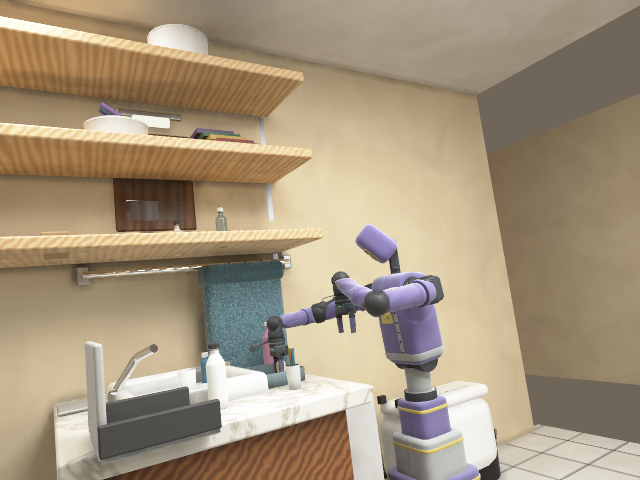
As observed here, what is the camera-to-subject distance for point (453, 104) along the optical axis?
11.556 feet

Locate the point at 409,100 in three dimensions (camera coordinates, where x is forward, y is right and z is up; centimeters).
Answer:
(327.1, 65.7, 102.4)

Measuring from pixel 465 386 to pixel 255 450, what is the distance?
5.083 feet

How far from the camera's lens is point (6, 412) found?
177.0 centimetres

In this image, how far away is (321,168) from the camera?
2.760 metres

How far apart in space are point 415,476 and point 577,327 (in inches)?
155.78

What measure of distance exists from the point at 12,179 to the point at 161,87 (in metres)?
0.763

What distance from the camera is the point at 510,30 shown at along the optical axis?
2.777 metres

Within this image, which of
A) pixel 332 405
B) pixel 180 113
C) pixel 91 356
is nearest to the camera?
pixel 91 356

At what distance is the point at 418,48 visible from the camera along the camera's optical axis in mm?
2857

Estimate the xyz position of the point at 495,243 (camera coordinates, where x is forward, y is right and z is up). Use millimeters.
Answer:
(3496, 1377, -27)

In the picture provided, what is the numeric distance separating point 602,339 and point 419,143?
301.5 centimetres

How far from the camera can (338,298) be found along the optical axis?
158.1 centimetres

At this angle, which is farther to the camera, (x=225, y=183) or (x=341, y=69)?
(x=341, y=69)

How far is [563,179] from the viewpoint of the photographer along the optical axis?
4792mm

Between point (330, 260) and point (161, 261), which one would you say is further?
point (330, 260)

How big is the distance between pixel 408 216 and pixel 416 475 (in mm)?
1818

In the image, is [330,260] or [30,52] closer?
[30,52]

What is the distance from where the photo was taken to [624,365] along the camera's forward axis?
14.266ft

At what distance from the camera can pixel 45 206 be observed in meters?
1.960

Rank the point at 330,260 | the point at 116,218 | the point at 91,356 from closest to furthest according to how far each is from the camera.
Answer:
the point at 91,356 < the point at 116,218 < the point at 330,260

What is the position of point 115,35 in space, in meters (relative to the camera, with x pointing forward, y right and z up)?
(2.246, -1.031, 1.031)

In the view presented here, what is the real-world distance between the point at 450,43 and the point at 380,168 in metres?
0.895
